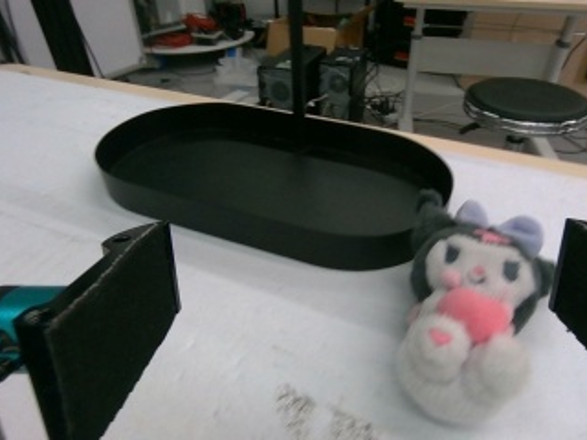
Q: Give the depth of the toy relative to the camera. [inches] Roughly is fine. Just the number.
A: 6
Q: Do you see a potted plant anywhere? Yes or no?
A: no
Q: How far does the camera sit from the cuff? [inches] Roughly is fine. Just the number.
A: no cuff visible
